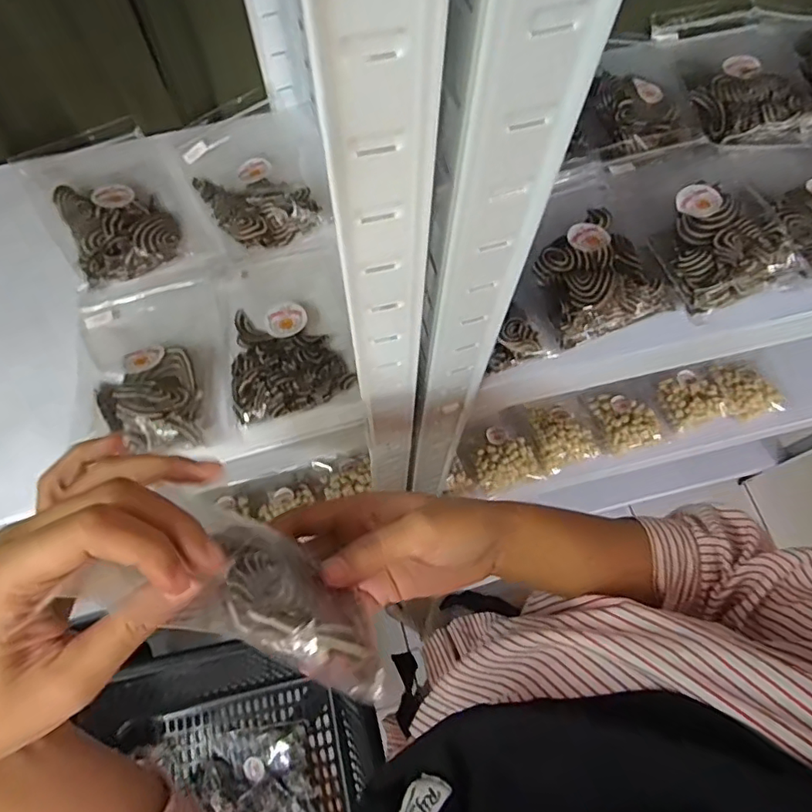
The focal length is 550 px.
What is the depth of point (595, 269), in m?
0.388
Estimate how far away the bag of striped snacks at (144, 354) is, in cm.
37.3
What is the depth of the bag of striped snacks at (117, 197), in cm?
42.5
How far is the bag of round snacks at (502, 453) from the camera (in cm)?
77.8
